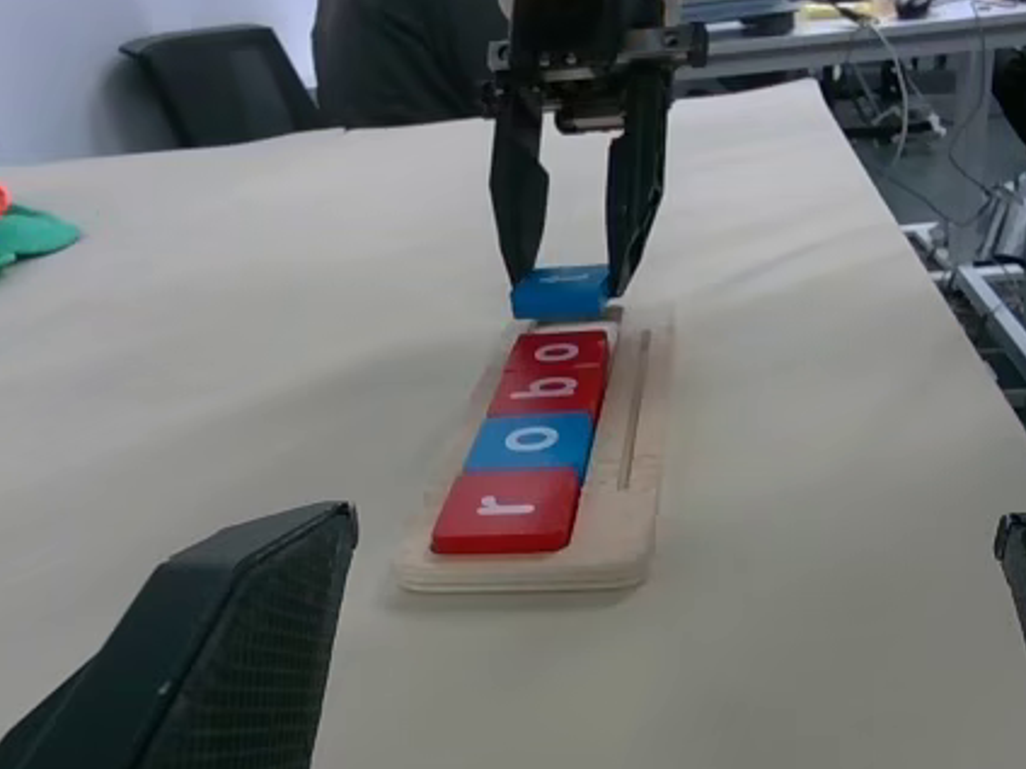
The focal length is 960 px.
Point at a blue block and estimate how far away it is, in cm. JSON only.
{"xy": [511, 441], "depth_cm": 25.1}
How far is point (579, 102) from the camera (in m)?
0.321
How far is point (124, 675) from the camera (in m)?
0.063
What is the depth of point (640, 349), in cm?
30.4
